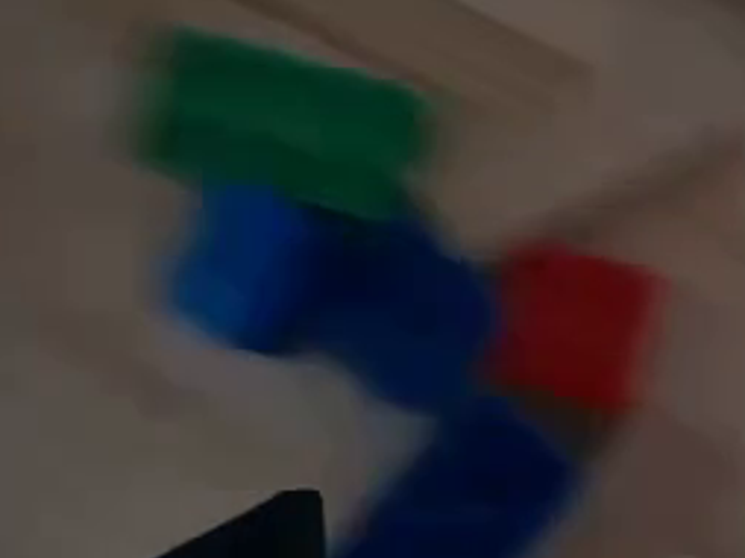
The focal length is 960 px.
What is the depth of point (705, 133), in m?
0.219
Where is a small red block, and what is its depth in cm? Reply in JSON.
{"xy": [576, 298], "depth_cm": 20.7}
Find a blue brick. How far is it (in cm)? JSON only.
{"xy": [438, 547], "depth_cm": 20.2}
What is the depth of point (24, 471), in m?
0.228
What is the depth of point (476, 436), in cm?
20.3
